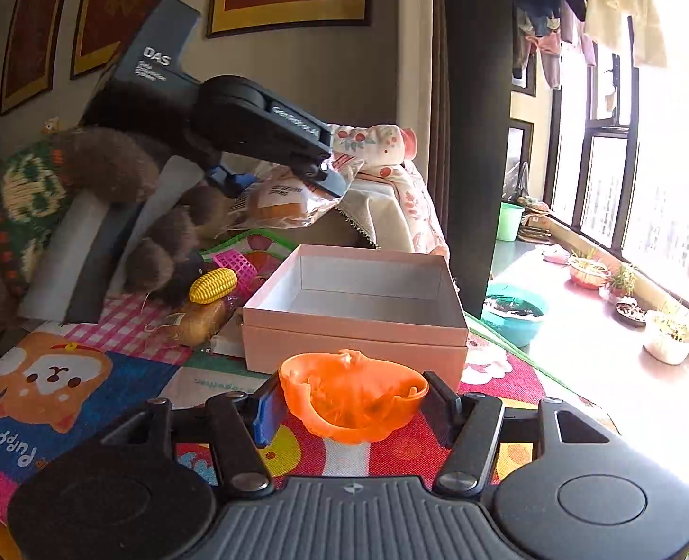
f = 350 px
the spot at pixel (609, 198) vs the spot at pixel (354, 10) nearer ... the spot at pixel (354, 10)
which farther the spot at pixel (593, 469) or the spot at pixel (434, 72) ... the spot at pixel (434, 72)
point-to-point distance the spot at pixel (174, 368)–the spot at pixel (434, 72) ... 0.92 meters
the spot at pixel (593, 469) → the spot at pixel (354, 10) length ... 1.58 meters
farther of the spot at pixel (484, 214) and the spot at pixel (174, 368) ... the spot at pixel (484, 214)
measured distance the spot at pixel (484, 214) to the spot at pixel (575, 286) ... 1.43 meters
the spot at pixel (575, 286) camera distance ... 2.00 meters
